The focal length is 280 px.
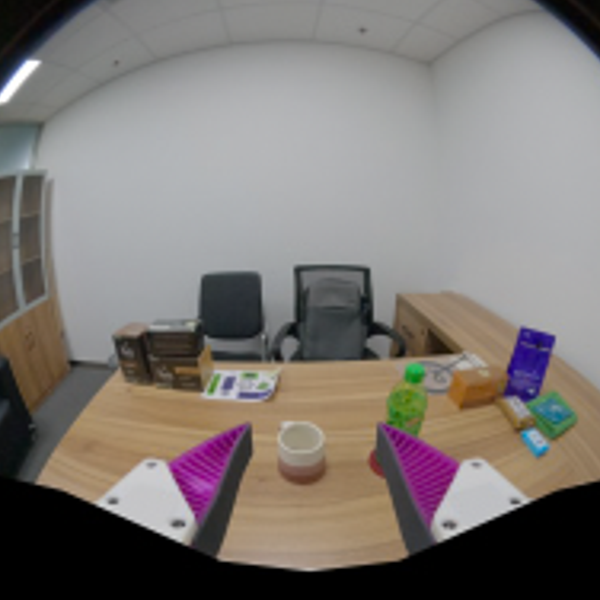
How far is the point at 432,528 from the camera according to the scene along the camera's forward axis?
5.2 centimetres

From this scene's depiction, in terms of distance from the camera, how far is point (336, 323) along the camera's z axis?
1.331 meters

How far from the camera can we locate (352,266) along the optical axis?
1516mm

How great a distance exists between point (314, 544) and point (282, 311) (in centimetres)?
164.8

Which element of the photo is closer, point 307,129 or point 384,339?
point 307,129

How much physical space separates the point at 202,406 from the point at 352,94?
1994mm

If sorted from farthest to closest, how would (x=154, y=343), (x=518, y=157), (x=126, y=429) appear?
(x=518, y=157), (x=154, y=343), (x=126, y=429)

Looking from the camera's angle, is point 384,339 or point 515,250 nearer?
point 515,250

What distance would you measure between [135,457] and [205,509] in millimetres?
505

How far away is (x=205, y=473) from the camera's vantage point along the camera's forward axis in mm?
89

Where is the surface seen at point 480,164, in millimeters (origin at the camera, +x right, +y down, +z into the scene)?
(1014, -802, 1198)

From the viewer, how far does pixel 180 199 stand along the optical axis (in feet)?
5.378

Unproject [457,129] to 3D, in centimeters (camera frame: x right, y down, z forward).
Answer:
(100.5, -114.1, 133.0)

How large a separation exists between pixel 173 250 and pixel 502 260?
1977 mm

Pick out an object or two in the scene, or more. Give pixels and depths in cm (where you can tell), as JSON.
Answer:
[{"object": "purple upright pack", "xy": [528, 362], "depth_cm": 52.1}, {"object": "green carton", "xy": [553, 413]}, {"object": "low wooden sideboard", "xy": [457, 320], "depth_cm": 110.9}, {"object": "orange box", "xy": [473, 384], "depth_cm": 52.0}, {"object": "light wooden table", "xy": [145, 442], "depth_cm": 45.2}]

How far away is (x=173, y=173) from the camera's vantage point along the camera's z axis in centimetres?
158.4

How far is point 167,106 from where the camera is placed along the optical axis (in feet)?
4.662

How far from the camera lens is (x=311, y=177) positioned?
5.453ft
